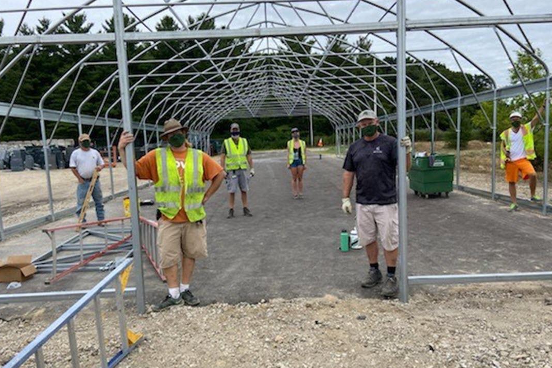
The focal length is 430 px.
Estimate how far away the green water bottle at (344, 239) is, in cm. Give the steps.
Edges: (345, 230), (344, 252)
Physical size ≈ 32.8 cm
Size in the image = √((345 − 344)² + (252 − 230)²) = 22 px
Distance from the camera = focal length × physical size / size in the image = 430 × 32.8 / 22 = 641.1 cm
